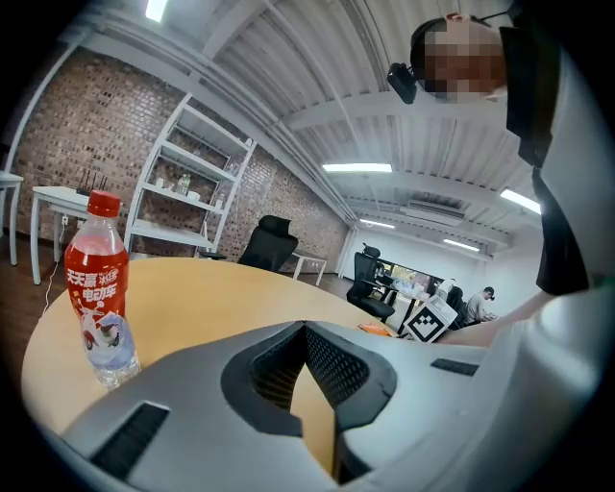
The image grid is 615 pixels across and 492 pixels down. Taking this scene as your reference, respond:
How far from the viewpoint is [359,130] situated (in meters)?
1.830

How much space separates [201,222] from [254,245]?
126.1 centimetres

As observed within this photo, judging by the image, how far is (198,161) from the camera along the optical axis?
3.561ft

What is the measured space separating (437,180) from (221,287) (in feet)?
11.116

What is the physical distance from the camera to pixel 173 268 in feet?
1.327

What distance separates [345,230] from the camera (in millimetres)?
5972

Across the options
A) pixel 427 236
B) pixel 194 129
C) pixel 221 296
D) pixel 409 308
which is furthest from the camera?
pixel 427 236

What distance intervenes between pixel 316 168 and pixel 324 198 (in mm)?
1380

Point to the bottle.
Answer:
(99, 287)

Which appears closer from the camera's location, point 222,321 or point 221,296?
point 222,321

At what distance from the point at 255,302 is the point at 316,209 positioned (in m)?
3.887

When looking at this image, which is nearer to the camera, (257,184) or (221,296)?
(221,296)

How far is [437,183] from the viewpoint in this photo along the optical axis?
80.08 inches

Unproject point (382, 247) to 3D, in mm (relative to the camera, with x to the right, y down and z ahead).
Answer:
(2755, 79, 5024)

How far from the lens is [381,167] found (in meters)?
1.751

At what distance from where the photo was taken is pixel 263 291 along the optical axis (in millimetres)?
554

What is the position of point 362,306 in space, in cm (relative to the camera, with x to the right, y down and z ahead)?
(59.9, 66.7, 147.5)

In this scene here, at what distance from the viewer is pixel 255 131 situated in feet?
6.607
